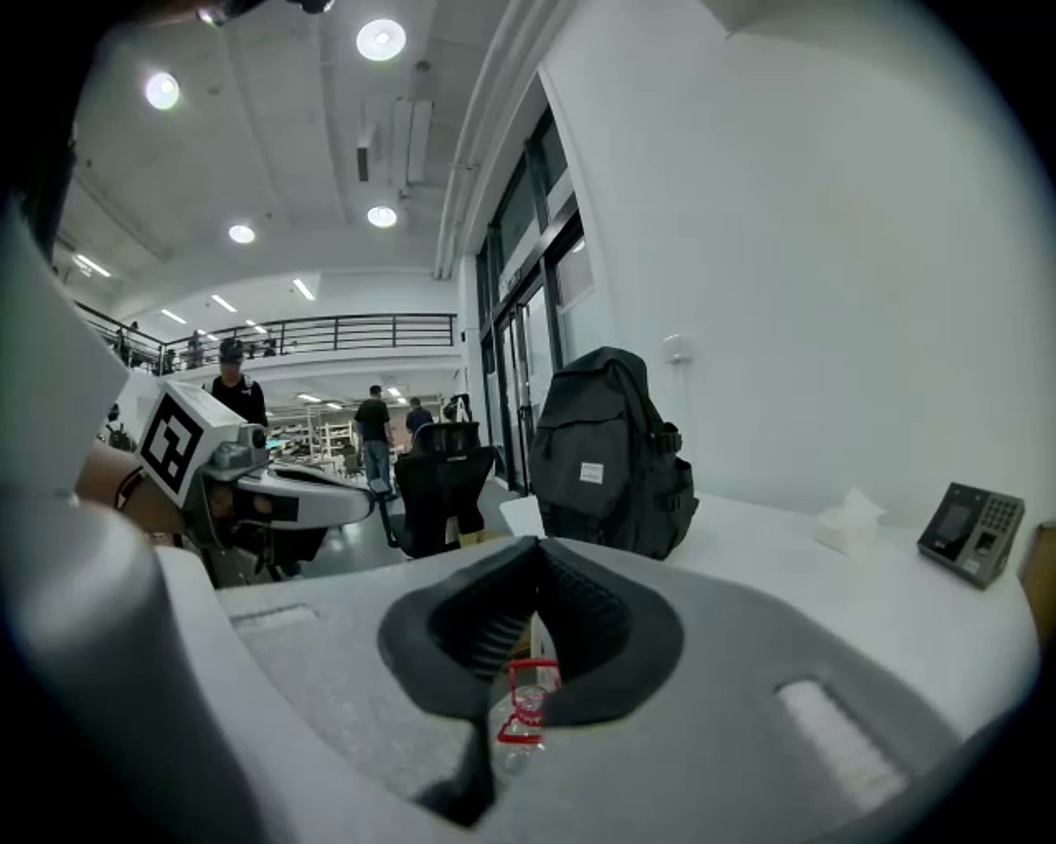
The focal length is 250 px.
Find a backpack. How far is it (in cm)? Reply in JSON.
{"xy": [606, 455], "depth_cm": 38.8}
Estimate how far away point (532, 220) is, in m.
2.644
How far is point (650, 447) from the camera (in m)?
0.357
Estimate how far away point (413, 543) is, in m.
1.160
